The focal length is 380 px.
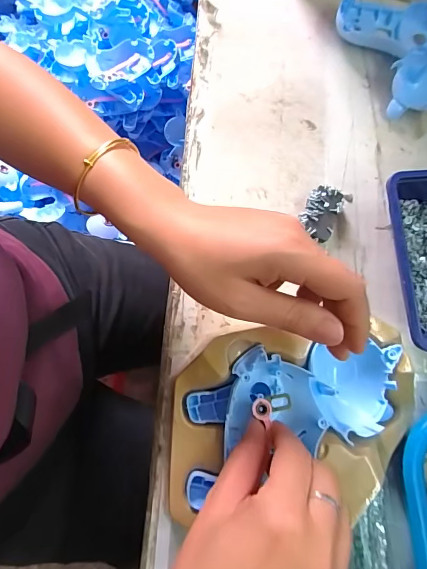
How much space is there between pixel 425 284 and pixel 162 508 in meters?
0.275

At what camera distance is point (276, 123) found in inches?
14.43

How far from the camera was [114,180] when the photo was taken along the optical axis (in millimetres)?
229

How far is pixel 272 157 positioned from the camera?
36.3 centimetres

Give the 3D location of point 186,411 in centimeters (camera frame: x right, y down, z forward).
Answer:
(-2.1, 9.0, 29.5)

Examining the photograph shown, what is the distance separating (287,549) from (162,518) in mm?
147

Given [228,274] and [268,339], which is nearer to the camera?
[228,274]

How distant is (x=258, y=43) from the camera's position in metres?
0.372

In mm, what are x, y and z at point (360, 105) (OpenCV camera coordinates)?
(152, -187, 372)

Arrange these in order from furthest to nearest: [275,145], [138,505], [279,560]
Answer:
[138,505]
[275,145]
[279,560]

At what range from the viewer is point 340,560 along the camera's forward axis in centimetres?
21.2

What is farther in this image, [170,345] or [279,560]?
[170,345]

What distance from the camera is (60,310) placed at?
36.3cm

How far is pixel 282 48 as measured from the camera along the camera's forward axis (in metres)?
0.374

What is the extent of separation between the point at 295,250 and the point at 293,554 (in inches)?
5.51

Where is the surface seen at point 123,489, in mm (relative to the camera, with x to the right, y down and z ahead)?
(-109, 239, 489)

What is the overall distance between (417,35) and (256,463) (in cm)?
43.9

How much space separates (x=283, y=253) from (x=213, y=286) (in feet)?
0.140

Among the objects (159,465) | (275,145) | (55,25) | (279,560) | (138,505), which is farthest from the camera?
(55,25)

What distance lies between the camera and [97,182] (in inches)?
9.06

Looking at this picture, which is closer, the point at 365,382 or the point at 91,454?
the point at 365,382

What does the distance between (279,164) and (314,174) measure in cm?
3.6

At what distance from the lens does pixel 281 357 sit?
285 millimetres
